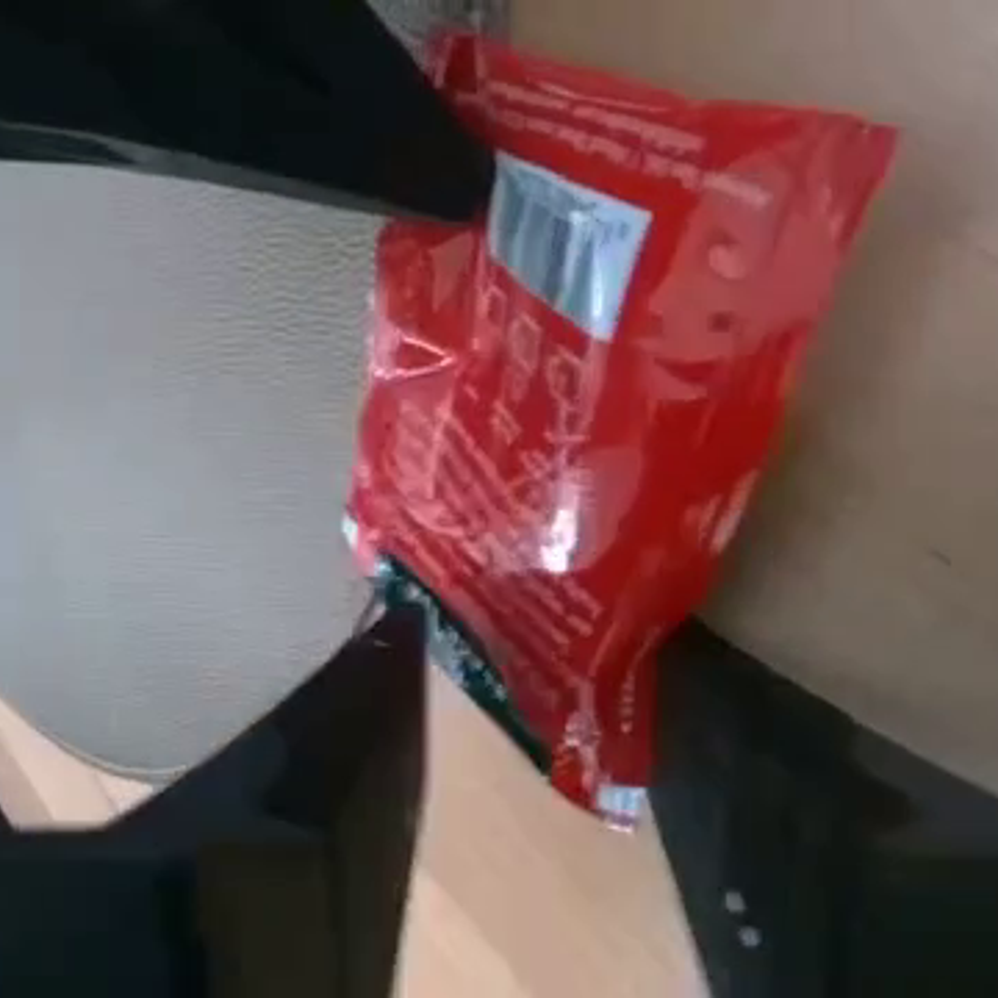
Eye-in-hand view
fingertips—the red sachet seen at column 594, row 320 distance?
It measures 4.6 centimetres.
